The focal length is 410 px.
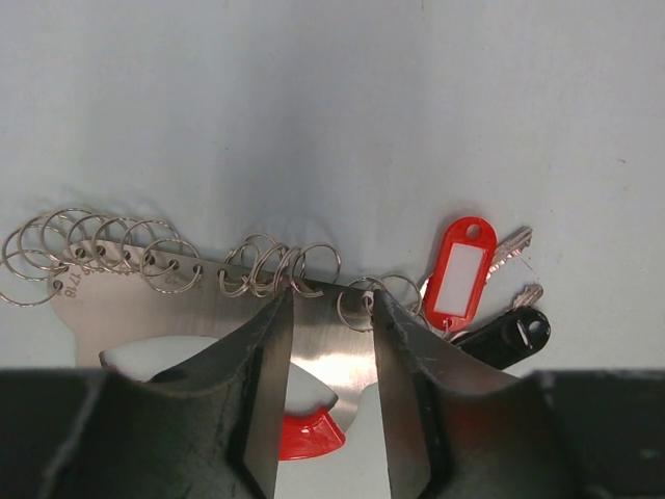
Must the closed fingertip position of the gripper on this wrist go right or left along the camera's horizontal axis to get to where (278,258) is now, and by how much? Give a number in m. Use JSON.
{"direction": "left", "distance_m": 0.021}

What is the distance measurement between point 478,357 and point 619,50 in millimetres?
131

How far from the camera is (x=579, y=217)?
165 mm

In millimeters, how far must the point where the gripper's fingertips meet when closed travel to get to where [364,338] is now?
33

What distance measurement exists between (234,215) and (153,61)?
6.5cm

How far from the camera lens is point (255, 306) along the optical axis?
0.169 m

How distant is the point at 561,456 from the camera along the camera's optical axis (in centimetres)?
3.2

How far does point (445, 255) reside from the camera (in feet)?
0.538

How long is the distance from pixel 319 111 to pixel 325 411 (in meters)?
0.126

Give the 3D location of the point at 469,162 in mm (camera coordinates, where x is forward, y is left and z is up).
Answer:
(160, -53, 36)

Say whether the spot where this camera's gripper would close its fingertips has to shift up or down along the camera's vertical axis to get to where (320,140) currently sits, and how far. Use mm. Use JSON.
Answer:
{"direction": "up", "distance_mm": 61}

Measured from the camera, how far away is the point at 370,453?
18.4 cm

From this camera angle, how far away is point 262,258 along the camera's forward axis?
150mm

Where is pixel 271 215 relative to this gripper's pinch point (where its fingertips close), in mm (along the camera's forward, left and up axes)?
(14, 24, 33)

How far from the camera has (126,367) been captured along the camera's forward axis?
6.89 inches

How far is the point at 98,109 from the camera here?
0.155 m

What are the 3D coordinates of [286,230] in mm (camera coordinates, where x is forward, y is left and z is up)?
(164, 20, 9)

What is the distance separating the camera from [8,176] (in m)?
0.159

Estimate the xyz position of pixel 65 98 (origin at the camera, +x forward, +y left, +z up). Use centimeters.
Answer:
(15.4, 10.4, 5.9)

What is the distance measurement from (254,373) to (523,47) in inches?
5.97

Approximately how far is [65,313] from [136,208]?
2.18 inches

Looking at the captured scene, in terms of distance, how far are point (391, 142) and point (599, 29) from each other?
0.088 meters
